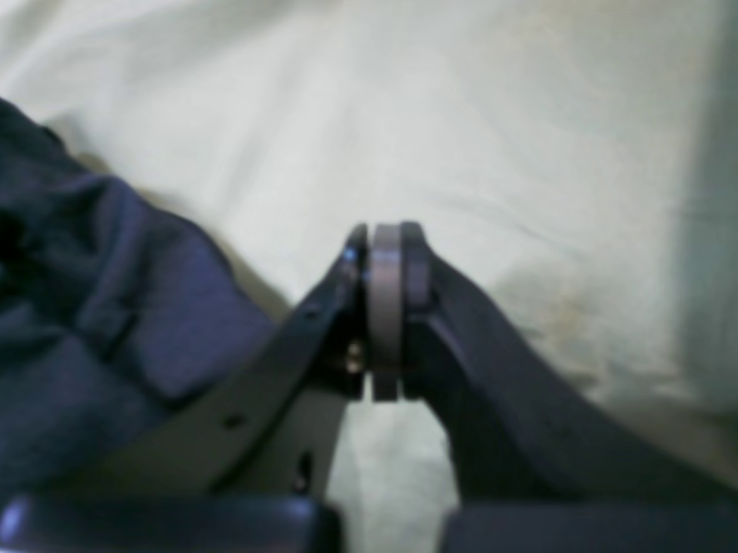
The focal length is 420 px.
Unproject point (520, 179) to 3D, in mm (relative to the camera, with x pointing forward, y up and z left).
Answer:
(178, 42, -66)

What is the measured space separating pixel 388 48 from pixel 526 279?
4.98 inches

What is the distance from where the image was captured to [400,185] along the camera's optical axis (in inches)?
7.35

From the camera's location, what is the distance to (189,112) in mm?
211

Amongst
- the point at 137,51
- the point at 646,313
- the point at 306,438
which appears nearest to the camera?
the point at 306,438

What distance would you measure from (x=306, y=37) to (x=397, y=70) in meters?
0.05

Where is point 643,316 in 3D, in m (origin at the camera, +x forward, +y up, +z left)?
(0.160, -0.016, -0.109)

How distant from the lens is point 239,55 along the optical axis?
8.36 inches

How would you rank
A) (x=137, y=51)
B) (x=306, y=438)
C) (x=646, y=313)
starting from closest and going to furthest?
(x=306, y=438) < (x=646, y=313) < (x=137, y=51)

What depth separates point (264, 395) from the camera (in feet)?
0.21

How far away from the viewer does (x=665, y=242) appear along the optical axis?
6.44 inches

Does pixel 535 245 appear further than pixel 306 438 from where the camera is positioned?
Yes

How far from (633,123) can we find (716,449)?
13.4cm

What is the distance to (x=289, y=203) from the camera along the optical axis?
19.4 centimetres

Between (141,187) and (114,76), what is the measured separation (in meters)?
0.07

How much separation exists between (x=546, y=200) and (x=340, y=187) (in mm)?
90

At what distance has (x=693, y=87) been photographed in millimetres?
172

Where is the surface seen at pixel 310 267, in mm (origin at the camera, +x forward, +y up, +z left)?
(186, 4, 25)

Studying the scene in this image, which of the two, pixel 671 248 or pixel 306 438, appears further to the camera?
pixel 671 248

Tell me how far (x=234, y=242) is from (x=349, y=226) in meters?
0.05

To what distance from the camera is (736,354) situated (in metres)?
0.15

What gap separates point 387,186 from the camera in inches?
7.39
